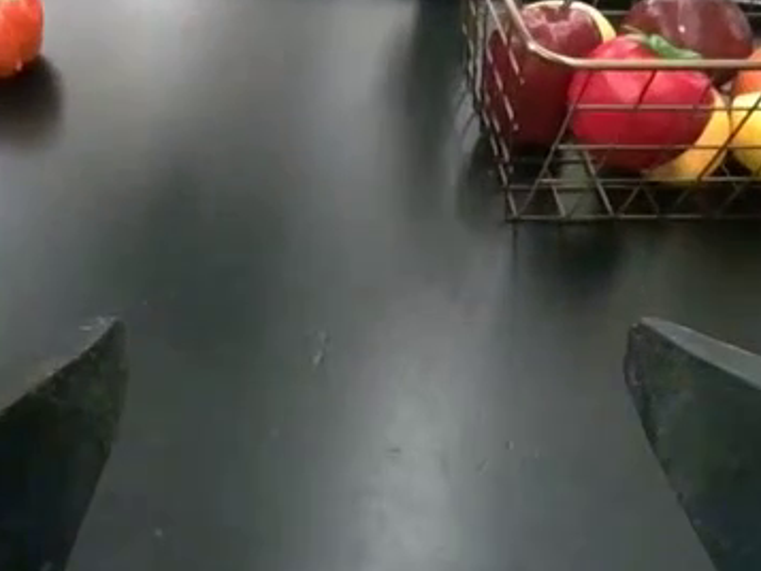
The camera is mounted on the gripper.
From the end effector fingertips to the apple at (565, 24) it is 32.7 centimetres.
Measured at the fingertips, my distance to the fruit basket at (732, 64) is 28.4 centimetres.
